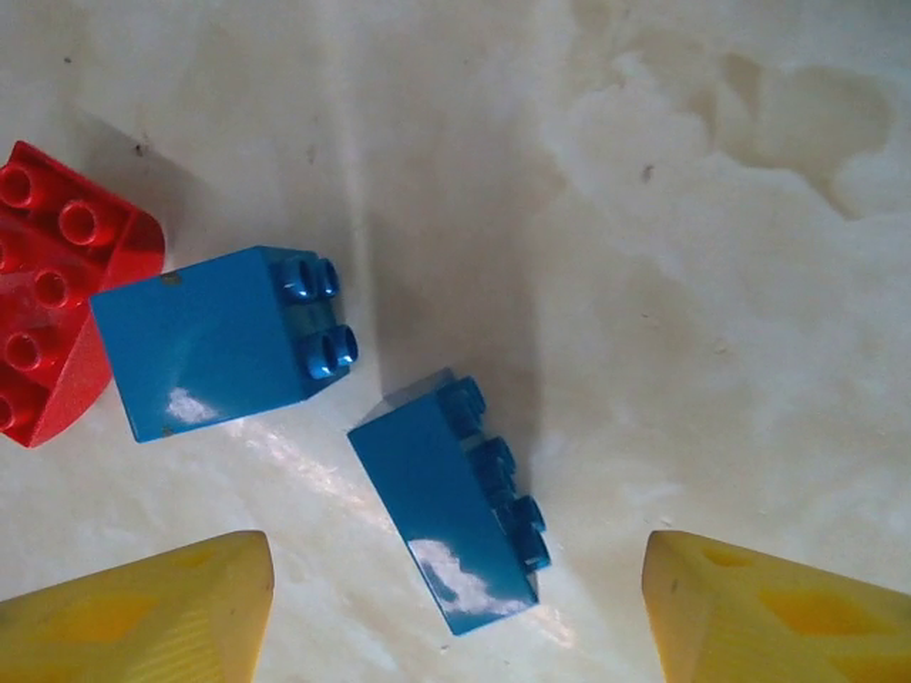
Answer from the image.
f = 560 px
Query: Please say distance from gripper finger tip until the blue lego at pixel (235, 335). In centimetres, please.
Result: 6.0 centimetres.
Query: Up or down, in the image from the gripper's camera, to point the fingers at the red lego at pixel (74, 242)?
Result: Up, in the camera frame.
Query: Where does the red lego at pixel (74, 242) sit, left or right, with respect to the gripper?
Result: I'd say left.
Query: how far ahead of the gripper tips is the red lego at pixel (74, 242) along its axis
In centimetres, please.
Result: Around 4.8 centimetres forward.
